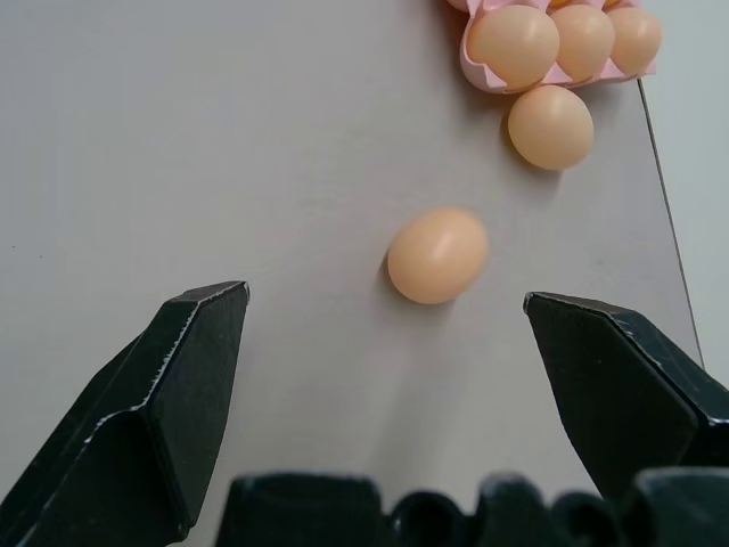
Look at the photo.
Query: What is the distance between the camera and the spot at [165, 389]?
Result: 2.4 inches.
Query: Compared with the spot at [630, 323], is the spot at [238, 292] farther from the camera? Yes or no?
Result: Yes.
Query: Which is farther out, the spot at [554, 75] or the spot at [142, 414]?
Result: The spot at [554, 75].
